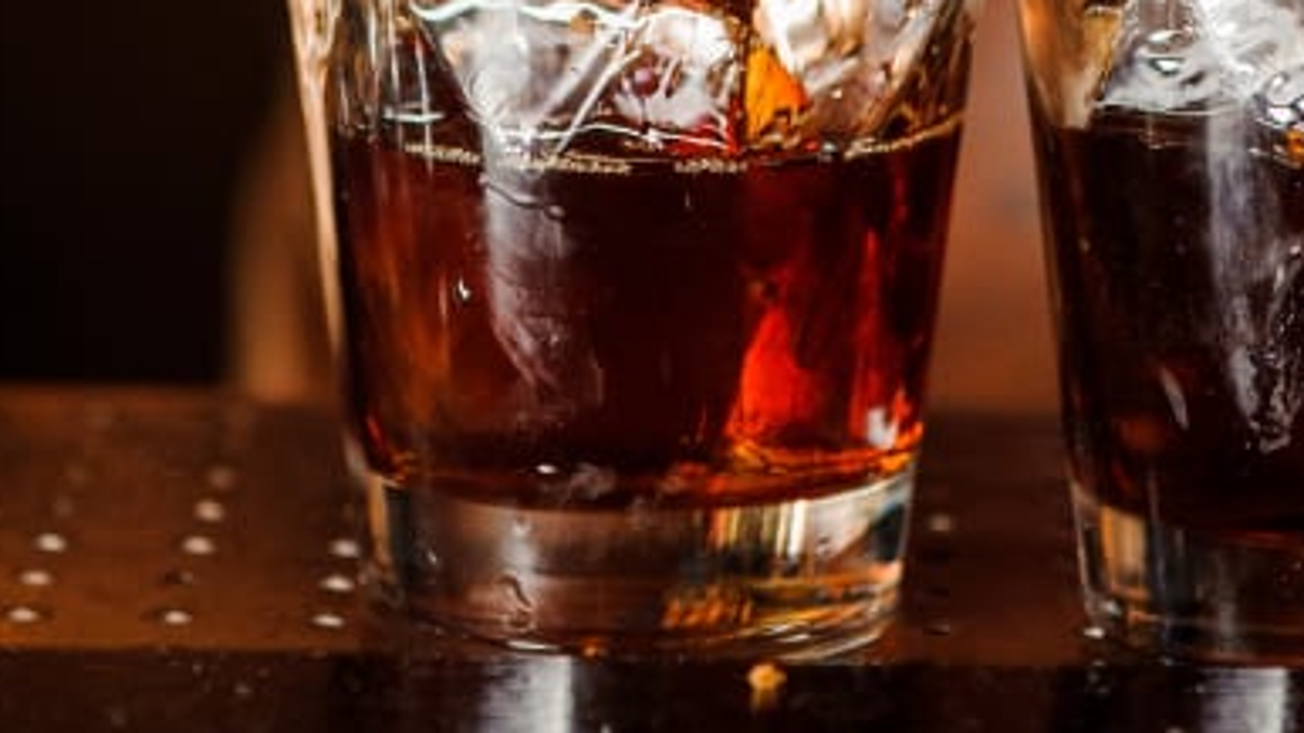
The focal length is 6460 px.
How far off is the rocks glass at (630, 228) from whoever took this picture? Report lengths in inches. 27.0 inches
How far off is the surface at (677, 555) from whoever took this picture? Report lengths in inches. 27.3 inches
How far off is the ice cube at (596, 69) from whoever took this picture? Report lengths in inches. 26.9 inches
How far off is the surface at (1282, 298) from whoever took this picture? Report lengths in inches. 26.8 inches
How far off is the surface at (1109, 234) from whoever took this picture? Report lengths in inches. 27.2 inches
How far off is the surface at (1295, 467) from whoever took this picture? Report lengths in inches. 26.9 inches
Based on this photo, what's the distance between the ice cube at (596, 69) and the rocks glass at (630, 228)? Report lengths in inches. 0.7 inches
